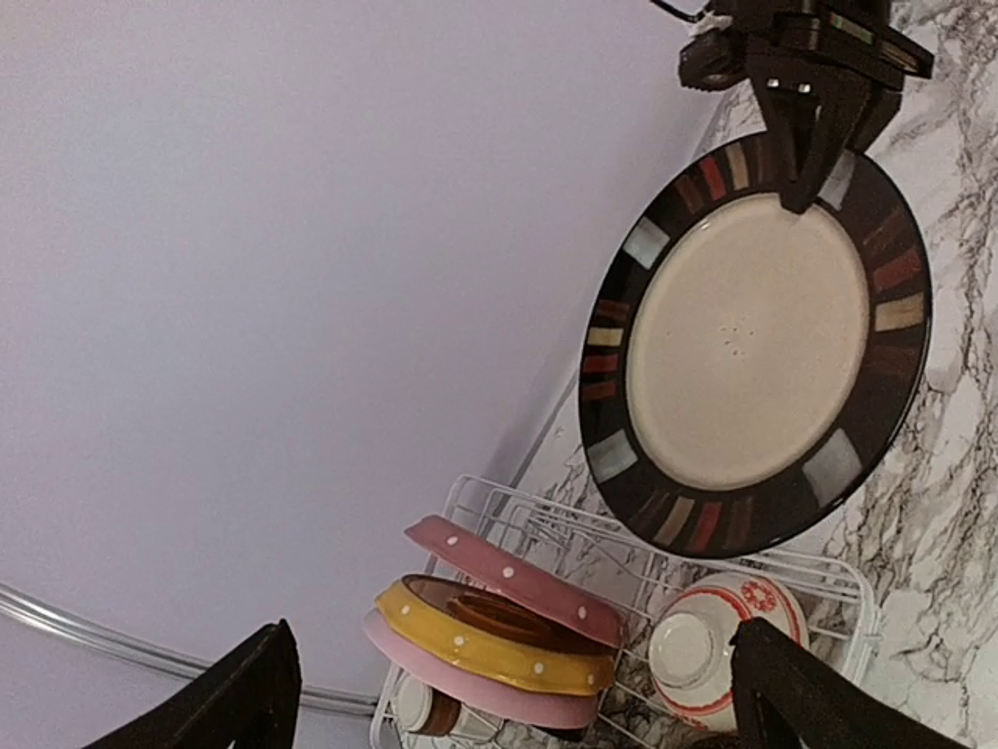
Does steering the gripper right carry it away from the dish rack at pixel (580, 545)? (Y/N) -> N
Which side of the jaws is the yellow plate at pixel (476, 631) on in the picture, left or right? -> left
The dish rack at pixel (580, 545) is fixed. To meet it, should the yellow plate at pixel (476, 631) go farther from the camera or closer to the camera? Reply with one of those two words. -> farther
Would carrying the pink plate at pixel (527, 585) to the dish rack at pixel (580, 545) move it farther from the camera or closer to the camera? -> farther
